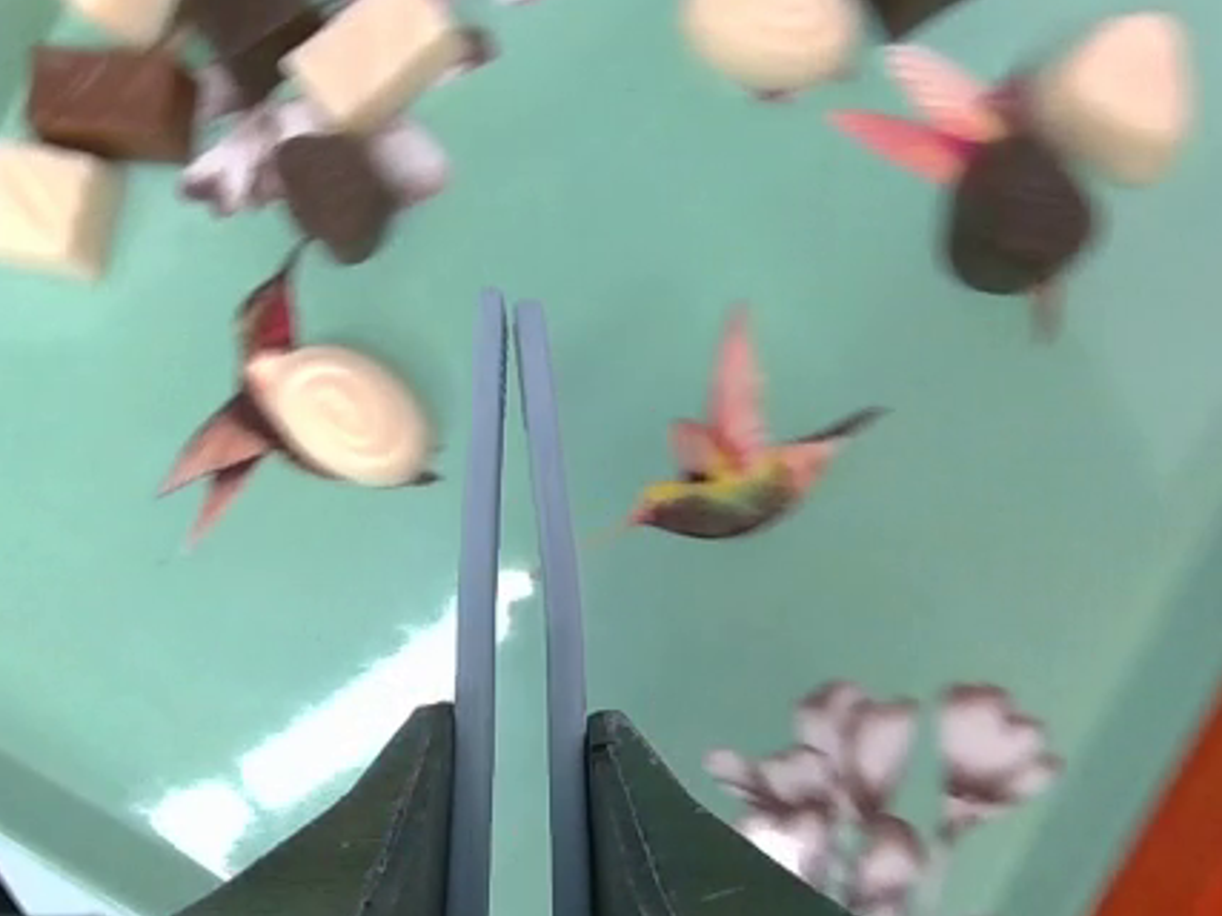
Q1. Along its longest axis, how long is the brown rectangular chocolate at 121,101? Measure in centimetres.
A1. 3.4 centimetres

